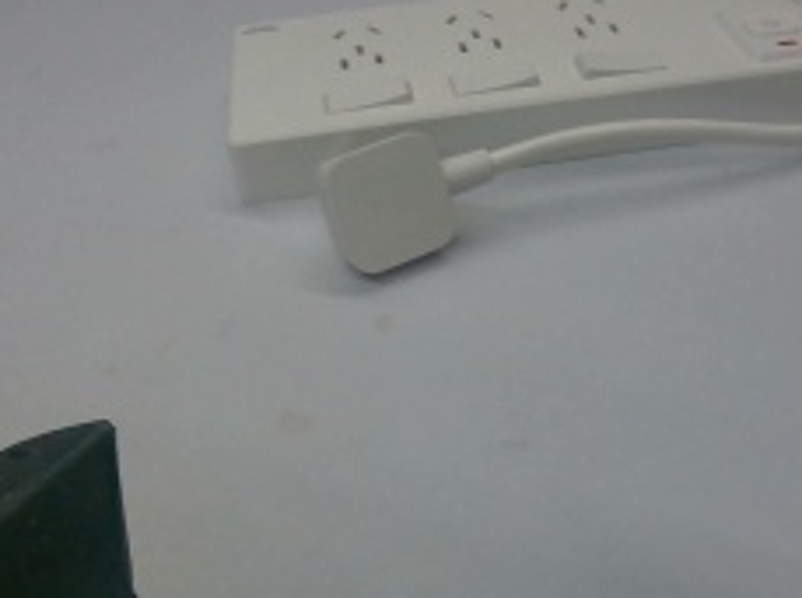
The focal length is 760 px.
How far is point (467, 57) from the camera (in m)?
0.275
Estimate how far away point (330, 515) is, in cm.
18.5
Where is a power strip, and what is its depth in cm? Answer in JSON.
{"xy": [481, 71], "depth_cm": 26.5}
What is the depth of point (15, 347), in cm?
23.0
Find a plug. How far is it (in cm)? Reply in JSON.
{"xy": [383, 183], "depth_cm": 22.3}
